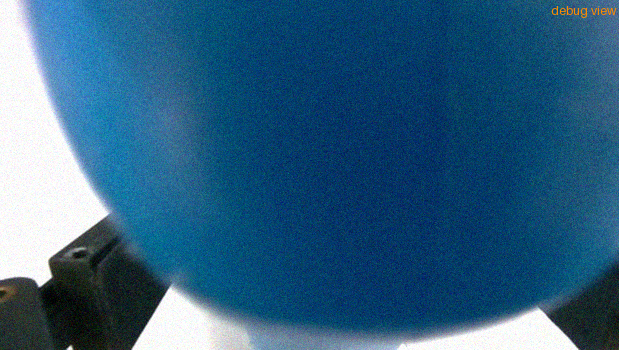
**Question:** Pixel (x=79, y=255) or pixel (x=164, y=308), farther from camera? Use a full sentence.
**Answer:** In terms of distance to the camera, between pixel (x=79, y=255) and pixel (x=164, y=308) the larger belongs to pixel (x=164, y=308).

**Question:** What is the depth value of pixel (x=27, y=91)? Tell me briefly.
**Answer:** Pixel (x=27, y=91) sits 9.6 inches from the camera.

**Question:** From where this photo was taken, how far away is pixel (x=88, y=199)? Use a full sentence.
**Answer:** By my estimate, pixel (x=88, y=199) is 7.3 inches from the camera.

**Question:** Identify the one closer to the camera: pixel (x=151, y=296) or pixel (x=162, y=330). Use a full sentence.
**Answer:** Looking at pixel (x=151, y=296) and pixel (x=162, y=330), what sits nearer the lens is pixel (x=151, y=296).

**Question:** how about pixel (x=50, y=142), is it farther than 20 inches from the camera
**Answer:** No

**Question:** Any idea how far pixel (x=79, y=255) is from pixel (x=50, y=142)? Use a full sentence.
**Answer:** The direct distance between pixel (x=79, y=255) and pixel (x=50, y=142) works out to 8.1 inches.

